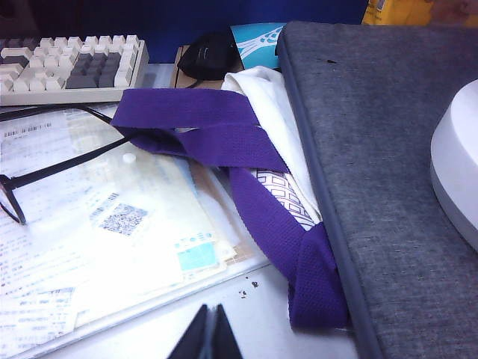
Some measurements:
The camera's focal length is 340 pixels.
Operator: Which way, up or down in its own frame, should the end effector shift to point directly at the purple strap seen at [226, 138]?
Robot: To aim directly at the purple strap seen at [226, 138], the end effector must shift, in its own frame, down.
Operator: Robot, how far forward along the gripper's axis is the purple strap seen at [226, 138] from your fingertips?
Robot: The remaining forward travel before the fingers are even with the purple strap seen at [226, 138] is 18 cm.
